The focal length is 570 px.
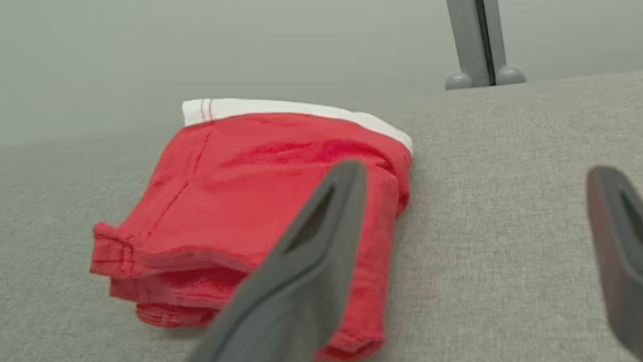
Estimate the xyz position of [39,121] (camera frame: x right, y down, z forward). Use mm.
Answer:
(-449, -103, 1071)

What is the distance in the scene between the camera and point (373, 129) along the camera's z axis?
348 mm

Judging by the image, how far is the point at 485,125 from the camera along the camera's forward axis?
39.4 centimetres

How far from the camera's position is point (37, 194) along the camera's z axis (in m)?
0.528

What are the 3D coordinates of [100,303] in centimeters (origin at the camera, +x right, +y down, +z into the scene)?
(-11.9, 6.7, 36.1)

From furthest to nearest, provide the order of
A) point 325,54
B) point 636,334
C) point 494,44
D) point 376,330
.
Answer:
1. point 325,54
2. point 494,44
3. point 376,330
4. point 636,334

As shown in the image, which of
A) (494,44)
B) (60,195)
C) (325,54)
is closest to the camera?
(60,195)

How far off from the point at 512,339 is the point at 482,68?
55.8 cm

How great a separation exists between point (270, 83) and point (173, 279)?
1.980ft

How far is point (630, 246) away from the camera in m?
0.079

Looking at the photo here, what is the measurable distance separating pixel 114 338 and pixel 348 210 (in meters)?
0.271

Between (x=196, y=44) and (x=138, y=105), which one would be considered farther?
(x=138, y=105)

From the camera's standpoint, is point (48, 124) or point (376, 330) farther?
point (48, 124)

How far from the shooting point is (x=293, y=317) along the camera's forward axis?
0.264ft

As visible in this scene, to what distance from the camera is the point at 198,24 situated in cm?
84.0

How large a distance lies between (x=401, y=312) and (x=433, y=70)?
0.535 m

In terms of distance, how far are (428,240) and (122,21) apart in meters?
0.710

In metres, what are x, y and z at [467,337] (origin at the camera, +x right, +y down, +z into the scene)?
(0.065, 0.070, 0.251)

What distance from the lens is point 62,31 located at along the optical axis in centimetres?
93.1

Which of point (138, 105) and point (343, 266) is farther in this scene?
point (138, 105)

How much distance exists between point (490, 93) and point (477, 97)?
0.50 inches

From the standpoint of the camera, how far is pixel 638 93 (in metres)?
0.373

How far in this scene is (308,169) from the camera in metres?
0.305
